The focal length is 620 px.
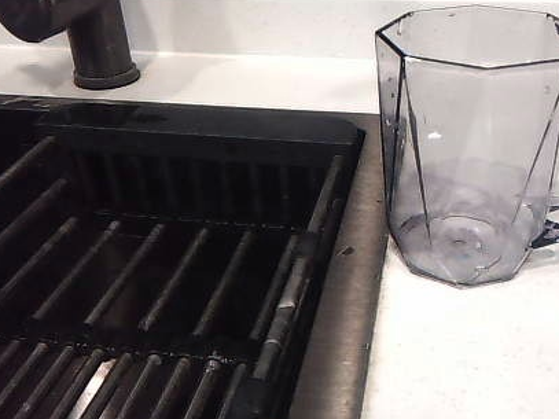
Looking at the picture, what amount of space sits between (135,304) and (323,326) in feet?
0.528

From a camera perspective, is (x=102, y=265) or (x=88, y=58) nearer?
(x=102, y=265)

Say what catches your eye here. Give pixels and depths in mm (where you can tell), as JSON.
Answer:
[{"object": "clear faceted mug", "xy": [480, 144]}, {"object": "sink", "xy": [355, 335], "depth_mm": 238}]

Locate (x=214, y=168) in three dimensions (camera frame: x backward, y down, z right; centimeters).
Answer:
(-40.9, -2.7, -4.1)

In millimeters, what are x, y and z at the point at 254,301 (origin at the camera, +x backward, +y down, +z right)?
(-361, 53, -14)

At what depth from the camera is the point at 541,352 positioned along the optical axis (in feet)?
0.752

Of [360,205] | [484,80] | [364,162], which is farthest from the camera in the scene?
[364,162]

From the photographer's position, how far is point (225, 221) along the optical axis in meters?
0.429

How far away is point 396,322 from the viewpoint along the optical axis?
250mm

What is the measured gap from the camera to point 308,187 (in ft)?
1.305

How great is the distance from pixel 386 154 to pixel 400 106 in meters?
0.030

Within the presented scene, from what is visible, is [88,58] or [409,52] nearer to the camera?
[409,52]

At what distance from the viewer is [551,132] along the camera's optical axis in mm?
221

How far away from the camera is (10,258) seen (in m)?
0.389

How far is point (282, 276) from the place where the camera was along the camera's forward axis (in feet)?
1.230

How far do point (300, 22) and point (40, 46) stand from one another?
231mm

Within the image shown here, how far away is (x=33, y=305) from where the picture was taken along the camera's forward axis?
0.370 metres

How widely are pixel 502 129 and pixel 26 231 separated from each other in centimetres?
30.5
